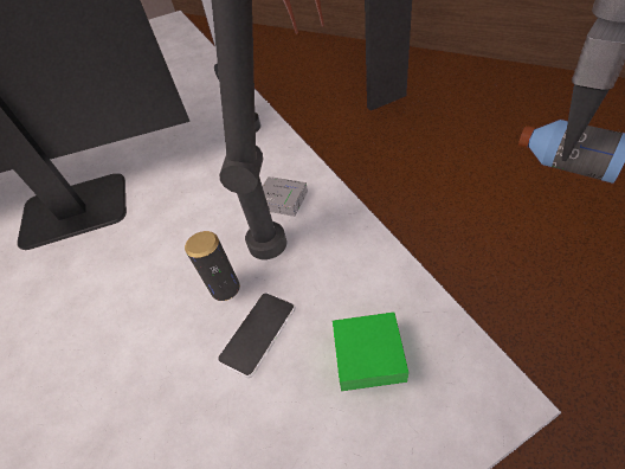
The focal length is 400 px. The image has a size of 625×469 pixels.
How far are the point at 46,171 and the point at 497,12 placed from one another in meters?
2.543

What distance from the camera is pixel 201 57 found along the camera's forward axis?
1.362 metres

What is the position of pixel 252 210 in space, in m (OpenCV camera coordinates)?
(-0.099, -0.040, 0.681)

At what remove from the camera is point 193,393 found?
610 millimetres

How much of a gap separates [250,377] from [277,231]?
26.9cm

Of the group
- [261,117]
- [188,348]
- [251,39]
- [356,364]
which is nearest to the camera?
[251,39]

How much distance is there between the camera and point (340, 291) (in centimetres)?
69.5

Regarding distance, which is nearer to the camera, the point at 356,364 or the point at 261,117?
the point at 356,364

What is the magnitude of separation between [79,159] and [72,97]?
0.339 m

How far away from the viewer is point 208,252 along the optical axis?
2.024ft

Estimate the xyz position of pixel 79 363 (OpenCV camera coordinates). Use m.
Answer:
(-0.378, 0.210, 0.671)

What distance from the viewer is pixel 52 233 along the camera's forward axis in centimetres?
86.9

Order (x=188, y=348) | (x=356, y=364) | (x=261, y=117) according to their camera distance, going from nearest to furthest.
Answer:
(x=356, y=364) → (x=188, y=348) → (x=261, y=117)

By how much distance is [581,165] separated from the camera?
0.530 metres

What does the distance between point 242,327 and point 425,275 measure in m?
0.327

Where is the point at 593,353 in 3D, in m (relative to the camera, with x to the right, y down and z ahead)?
(0.927, 0.393, 1.254)

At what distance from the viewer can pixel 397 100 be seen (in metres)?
2.362

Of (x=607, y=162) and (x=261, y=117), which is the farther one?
(x=261, y=117)

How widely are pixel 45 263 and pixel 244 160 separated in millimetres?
513

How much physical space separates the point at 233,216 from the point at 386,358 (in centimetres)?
44.9

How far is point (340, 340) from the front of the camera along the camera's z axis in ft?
1.945

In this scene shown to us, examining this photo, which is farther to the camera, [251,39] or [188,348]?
[188,348]

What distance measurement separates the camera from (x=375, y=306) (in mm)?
667
